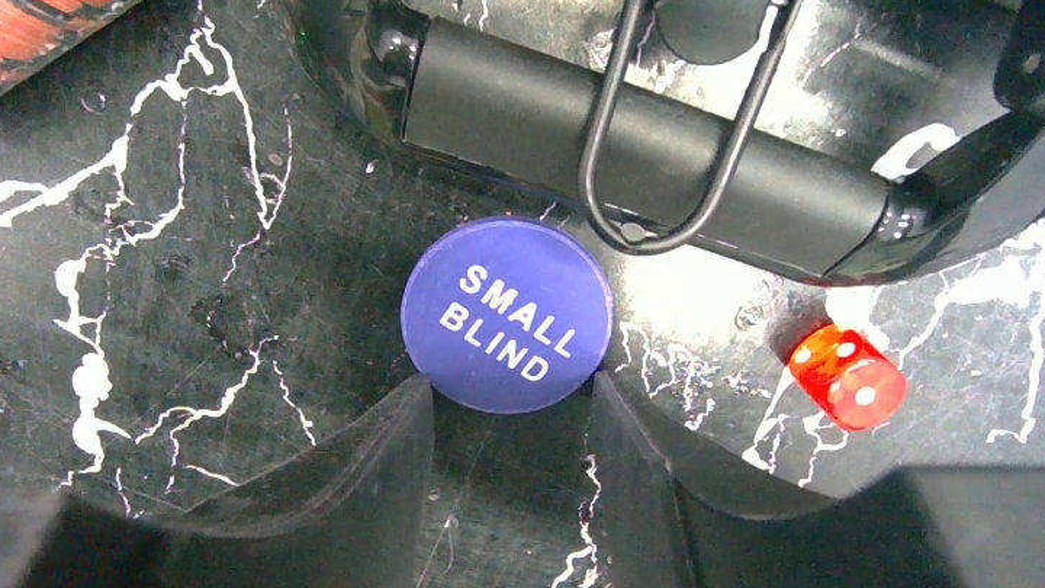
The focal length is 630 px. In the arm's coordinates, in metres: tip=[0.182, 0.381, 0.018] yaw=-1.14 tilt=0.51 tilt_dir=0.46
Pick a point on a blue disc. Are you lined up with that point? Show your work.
Blue disc: at (508, 298)
Where the gripper would land: (487, 378)
Error right in the picture ~ 0.005 m
Error up in the picture ~ 0.025 m
Picture right, in the arm's axes = (cos(yaw), sin(yaw)) = (cos(-1.14), sin(-1.14)) = (0.418, -0.909)
Picture up, in the arm's axes = (-sin(yaw), cos(yaw)) = (0.909, 0.418)
Move = error right * picture right + error up * picture up = 0.005 * (0.418, -0.909) + 0.025 * (0.909, 0.418) = (0.025, 0.006) m
New position = tip + move = (0.182, 0.381) + (0.025, 0.006) = (0.207, 0.387) m
Distance to move = sqrt(0.025**2 + 0.006**2) = 0.026 m
Lined up (within 0.02 m)? 0.026 >= 0.02, so no
